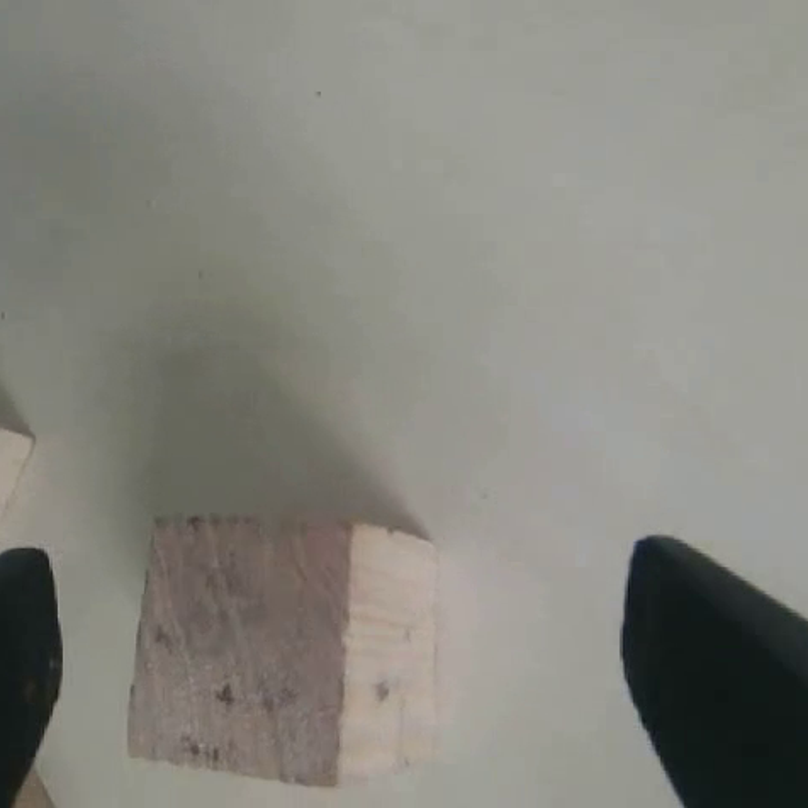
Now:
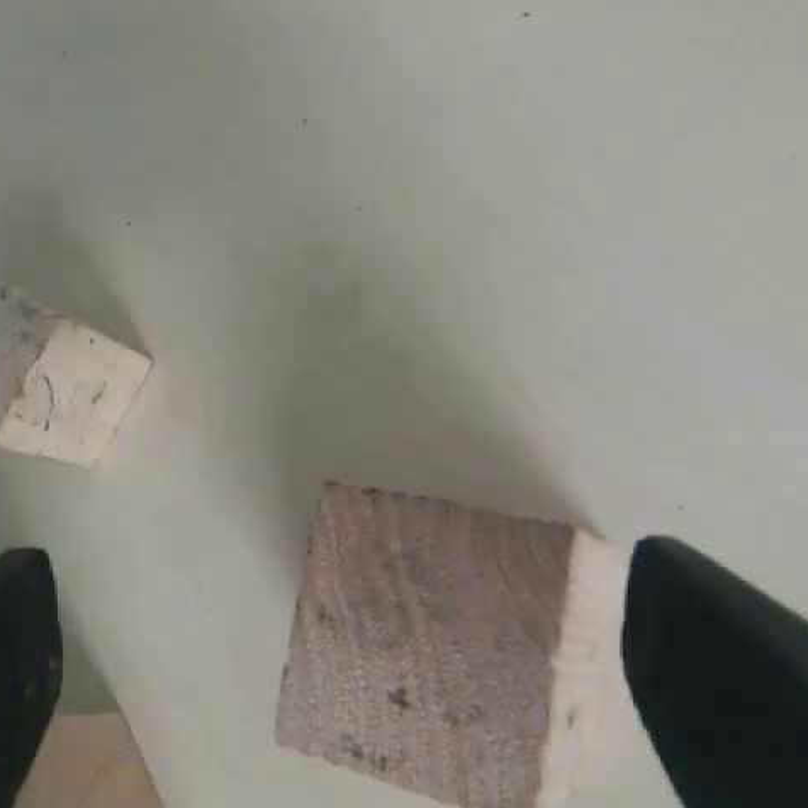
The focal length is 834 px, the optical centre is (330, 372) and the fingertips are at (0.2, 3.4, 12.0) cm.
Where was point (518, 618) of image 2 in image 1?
[314, 608]
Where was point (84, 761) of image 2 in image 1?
out of view
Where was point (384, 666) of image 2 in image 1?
[211, 670]
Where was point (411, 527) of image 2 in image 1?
[226, 546]
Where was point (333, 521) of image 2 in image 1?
[163, 553]
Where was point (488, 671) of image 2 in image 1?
[293, 658]
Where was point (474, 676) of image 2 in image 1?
[284, 665]
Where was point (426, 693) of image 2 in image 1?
[247, 687]
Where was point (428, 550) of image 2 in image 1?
[241, 564]
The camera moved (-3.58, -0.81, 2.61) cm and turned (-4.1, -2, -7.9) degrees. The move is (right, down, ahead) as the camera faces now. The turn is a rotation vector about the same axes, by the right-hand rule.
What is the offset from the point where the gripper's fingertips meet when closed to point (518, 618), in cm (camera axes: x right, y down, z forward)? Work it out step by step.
Same point in image 1: (314, 608)
Lens distortion: small
With the camera's turn undone = (314, 608) rotated by (4.1, 2, 7.9) degrees = (315, 542)
Disparity in x = 315 - 518 = -203 px
Pixels from centre = 315 - 330 = -15 px
Depth = (focal length × move right - pixels from centre × move ahead) / disparity = (834 × (-3.58) - (-15) × 2.61) / (-203) = (-2985.72 - (-39.15)) / (-203) = -2946.57 / (-203) = 14.5 cm
Right of the camera = (x - centre x) × depth / focal length = (518 - 330) × 14.5 / 834 = 3.3 cm
Down from the camera = (y - centre y) × depth / focal length = (618 - 372) × 14.5 / 834 = 4.3 cm
From the fingertips = (right, down, depth) - fingertips = (3.3, 4.3, 14.5) - (0.2, 3.4, 12.0) = (3.1, 0.9, 2.5) cm
Is that point where the fingertips would close? no
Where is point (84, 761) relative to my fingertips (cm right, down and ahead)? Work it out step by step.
Same point in image 1: out of view, so can't triangulate
Depth ≈ 21.2 cm
Right of the camera = (x - centre x) × depth / focal length = (84 - 330) × 21.2 / 834 = -6.3 cm
Down from the camera = (y - centre y) × depth / focal length = (761 - 372) × 21.2 / 834 = 9.9 cm
From the fingertips = (right, down, depth) - fingertips = (-6.3, 9.9, 21.2) - (0.2, 3.4, 12.0) = (-6.5, 6.5, 9.2) cm
Is that point where the fingertips would close? no
